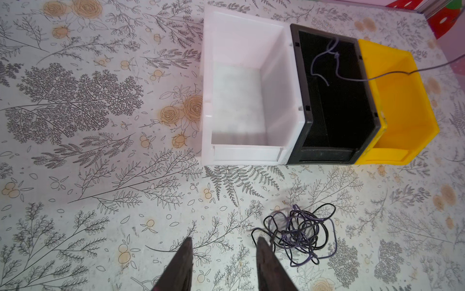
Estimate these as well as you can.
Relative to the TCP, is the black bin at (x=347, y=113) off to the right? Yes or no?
yes
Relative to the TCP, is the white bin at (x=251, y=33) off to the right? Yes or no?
yes
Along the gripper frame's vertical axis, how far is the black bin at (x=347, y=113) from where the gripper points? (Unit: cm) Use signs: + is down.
-2.3
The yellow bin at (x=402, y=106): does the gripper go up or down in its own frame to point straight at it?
up
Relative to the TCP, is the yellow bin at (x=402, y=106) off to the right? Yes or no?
yes
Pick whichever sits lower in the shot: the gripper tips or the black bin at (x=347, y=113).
the gripper tips
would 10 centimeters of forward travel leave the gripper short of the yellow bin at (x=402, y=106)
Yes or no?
yes
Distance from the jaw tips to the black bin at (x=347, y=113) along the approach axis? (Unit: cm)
18.5
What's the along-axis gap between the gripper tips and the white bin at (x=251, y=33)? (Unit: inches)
8.4
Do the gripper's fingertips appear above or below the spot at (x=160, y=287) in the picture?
above
